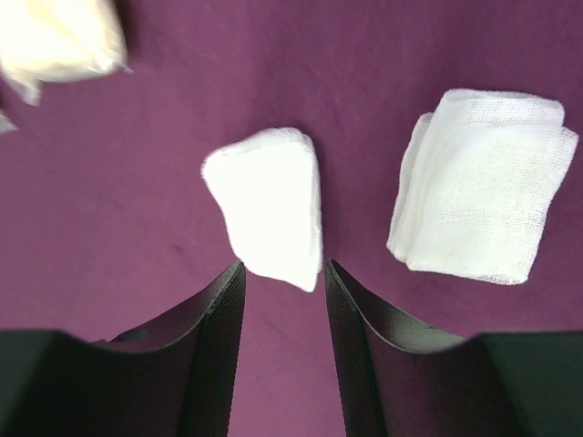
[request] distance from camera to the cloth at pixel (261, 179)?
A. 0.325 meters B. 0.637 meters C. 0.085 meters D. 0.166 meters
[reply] D.
